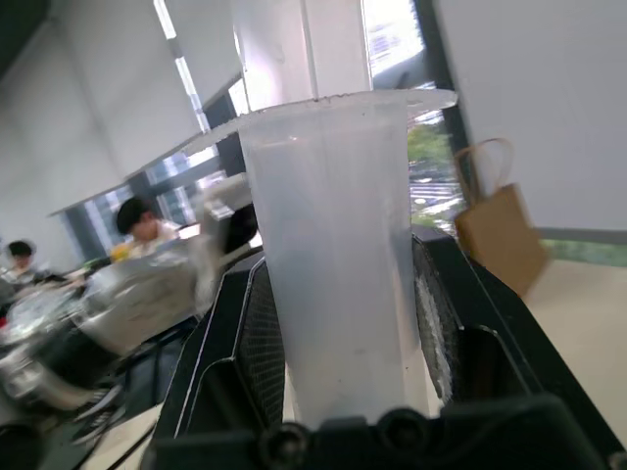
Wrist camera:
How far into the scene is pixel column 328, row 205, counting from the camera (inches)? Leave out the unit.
3.0
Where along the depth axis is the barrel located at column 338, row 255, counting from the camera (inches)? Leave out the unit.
3.1
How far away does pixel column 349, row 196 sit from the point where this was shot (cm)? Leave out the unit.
7.6
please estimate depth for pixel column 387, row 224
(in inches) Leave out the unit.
3.1
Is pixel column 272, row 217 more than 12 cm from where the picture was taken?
no
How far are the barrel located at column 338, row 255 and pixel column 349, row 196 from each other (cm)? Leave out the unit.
1.2
